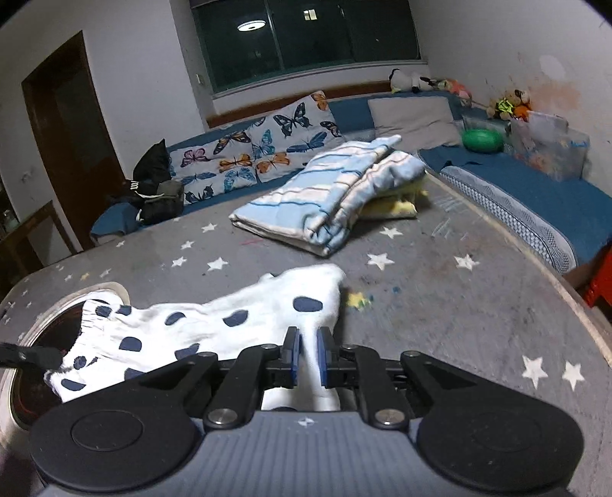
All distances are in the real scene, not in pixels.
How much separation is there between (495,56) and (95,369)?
7.597ft

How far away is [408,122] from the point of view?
1639 millimetres

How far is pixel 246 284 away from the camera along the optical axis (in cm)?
29.7

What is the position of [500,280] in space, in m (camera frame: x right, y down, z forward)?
(0.179, 0.014, 0.218)

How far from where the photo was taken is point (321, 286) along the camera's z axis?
210mm

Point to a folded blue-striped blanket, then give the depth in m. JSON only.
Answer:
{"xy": [325, 199], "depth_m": 0.306}

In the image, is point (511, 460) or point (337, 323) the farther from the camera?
point (337, 323)

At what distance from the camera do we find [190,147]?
1.723 meters

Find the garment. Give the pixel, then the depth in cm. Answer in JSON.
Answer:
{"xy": [230, 325], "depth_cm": 19.0}

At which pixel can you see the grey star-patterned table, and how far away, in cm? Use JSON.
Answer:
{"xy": [478, 306], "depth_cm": 20.3}

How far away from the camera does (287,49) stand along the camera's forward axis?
2.084 meters

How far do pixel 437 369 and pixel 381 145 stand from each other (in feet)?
1.044

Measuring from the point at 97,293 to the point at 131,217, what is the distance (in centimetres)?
126.4

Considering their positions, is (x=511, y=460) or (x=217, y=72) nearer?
(x=511, y=460)

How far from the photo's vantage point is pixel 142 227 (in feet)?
4.793

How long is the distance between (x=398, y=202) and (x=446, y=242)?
0.080 meters

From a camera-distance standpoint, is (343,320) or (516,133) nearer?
(343,320)

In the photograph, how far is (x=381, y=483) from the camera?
0.037m

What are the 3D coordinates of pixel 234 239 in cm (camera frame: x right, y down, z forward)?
(-9.9, -3.7, 39.3)

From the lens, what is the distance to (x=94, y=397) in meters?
0.051
